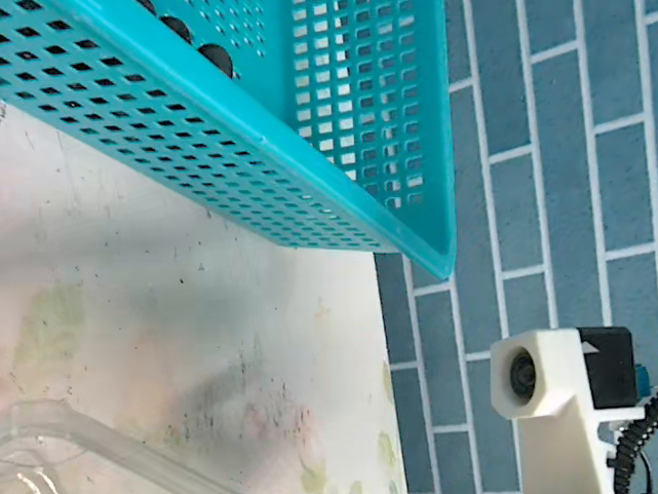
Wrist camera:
Are the camera and point (299, 79) separated by more than 70 cm?

no

Camera distance of point (629, 106)? I need it in cm. Reply in plain English.

The distance between the lens and point (629, 106) is 59.5 cm.

Does point (150, 301) fall at a range of less than 20 cm from the camera?

no

For point (385, 296) and point (87, 129), which is farther from the camera? Reply in plain English.

Ranking point (385, 296) and point (87, 129) by depth, the farther comes out as point (385, 296).

Does point (91, 89) lie farther from the camera than point (458, 153)?

no

Checking: how far is point (629, 106) from point (458, 153)? I need it in cm. Reply in plain English.

The distance separating point (629, 106) and point (458, 153) is roughly 13.5 cm.

